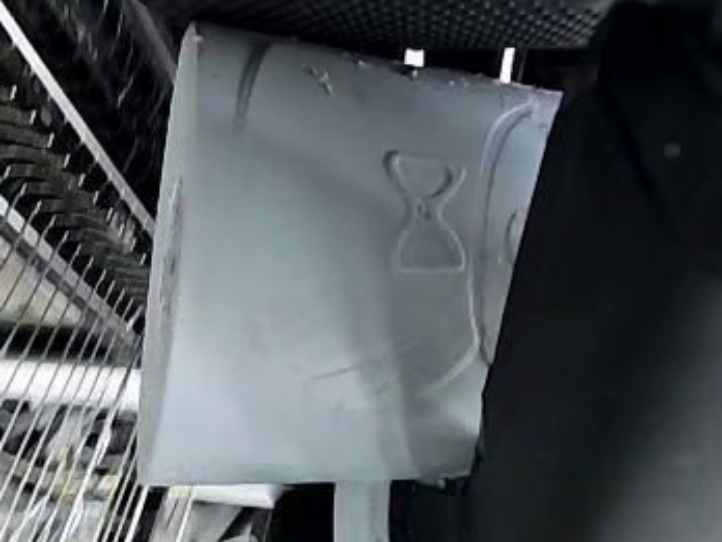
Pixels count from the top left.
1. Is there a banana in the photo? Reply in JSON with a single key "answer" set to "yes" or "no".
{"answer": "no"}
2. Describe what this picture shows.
A pale, smooth-surfaced object with a raised hourglass-like outline sits among dark surfaces, with thin metal wires or bars on the left and a large black shape on the right.
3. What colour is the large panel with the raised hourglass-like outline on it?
The panel is a pale bluish grey.
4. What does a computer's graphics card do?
A graphics card produces the images that are shown on the computer's screen.
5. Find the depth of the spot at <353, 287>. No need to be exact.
~0.08 m
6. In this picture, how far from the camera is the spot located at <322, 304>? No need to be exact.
~0.08 m
